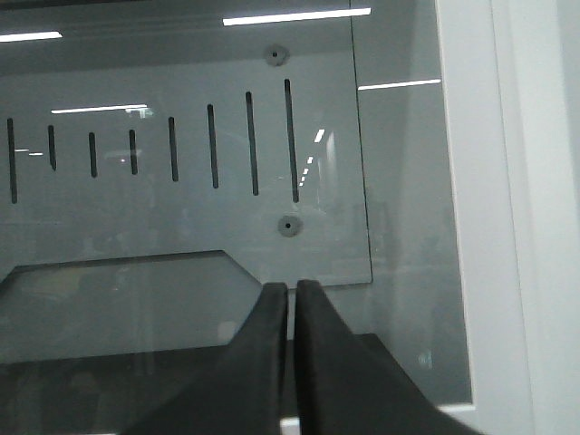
What's the 3D distance the point at x=95, y=172 to the point at x=221, y=130?
1: 56.3 cm 2: 32.4 cm
2
I'd like to know the distance between the white frame post at x=507, y=218 and the point at x=286, y=276.
1: 82.3 cm 2: 245.0 cm 3: 422.7 cm 4: 142.0 cm
1
need distance the point at x=245, y=181 to the point at x=382, y=274
1: 141.8 cm 2: 76.2 cm 3: 41.0 cm
3
What's the straight distance from the point at x=117, y=213 over to the point at x=91, y=215?
1: 4.1 cm 2: 6.1 cm
2
